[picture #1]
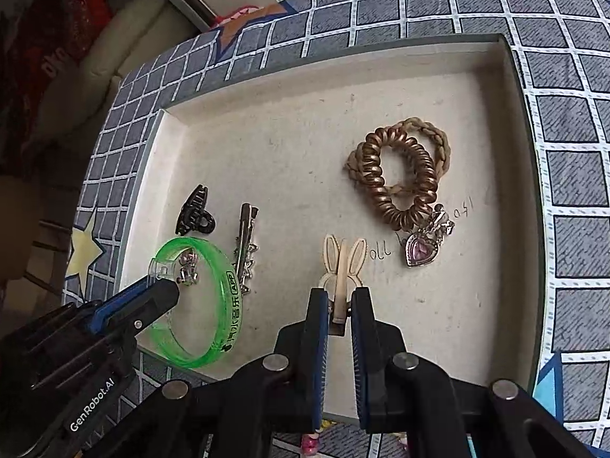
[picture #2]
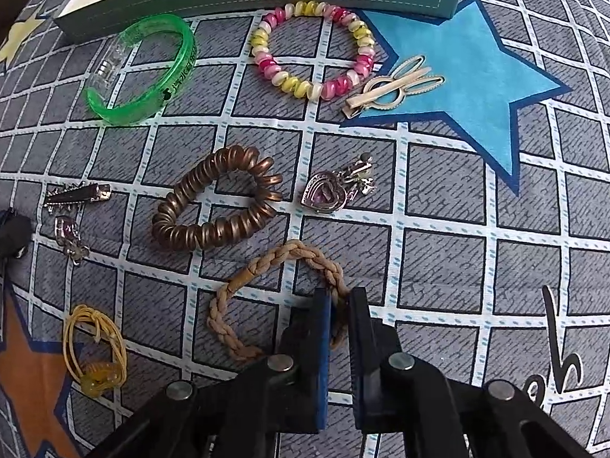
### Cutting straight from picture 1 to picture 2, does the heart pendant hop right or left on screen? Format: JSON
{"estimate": "left"}

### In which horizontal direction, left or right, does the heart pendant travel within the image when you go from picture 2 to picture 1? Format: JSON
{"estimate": "right"}

